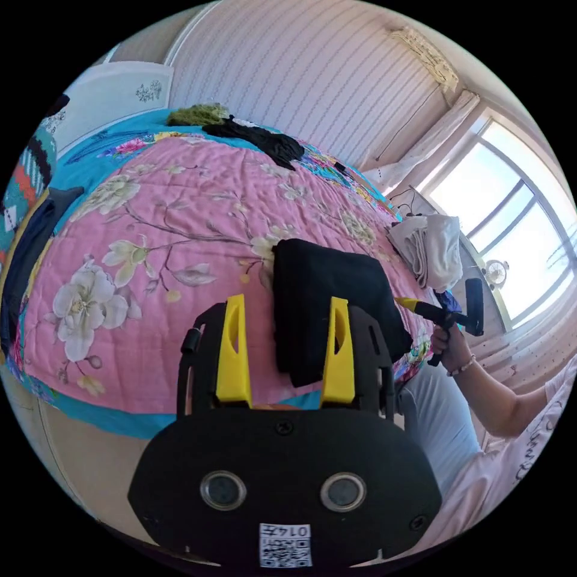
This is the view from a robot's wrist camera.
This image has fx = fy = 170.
Input: Pick the farther one: the surface at column 205, row 383 or the surface at column 415, row 258.
Output: The surface at column 415, row 258 is more distant.
Input: In this image, which is closer: the surface at column 415, row 353 or the surface at column 170, row 281?
Output: It looks like the surface at column 170, row 281 is nearer.
Input: Tell which is farther away: the pink floral quilt located at column 150, row 240 or the surface at column 324, row 143.
Output: The surface at column 324, row 143 is further away.
